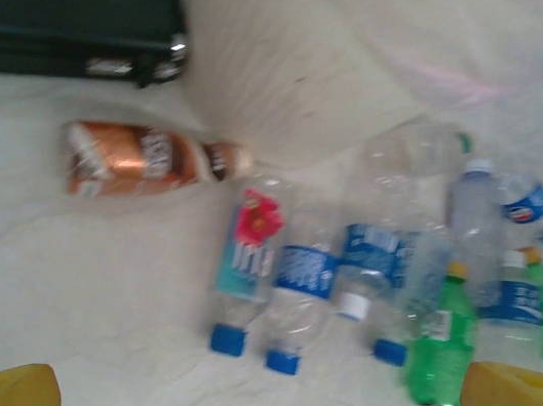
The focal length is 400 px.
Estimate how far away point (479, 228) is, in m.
0.481
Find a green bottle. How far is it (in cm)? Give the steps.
Position in the image: (442, 352)
Endpoints: (429, 404), (462, 265)
Size in the image = √((462 - 429)² + (404 - 265)²) = 143 px
Physical size ≈ 15.6 cm
Depth = focal length · physical size / size in the image = 400 · 15.6 / 143 = 43.6 cm
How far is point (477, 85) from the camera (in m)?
0.236
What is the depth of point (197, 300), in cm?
37.1
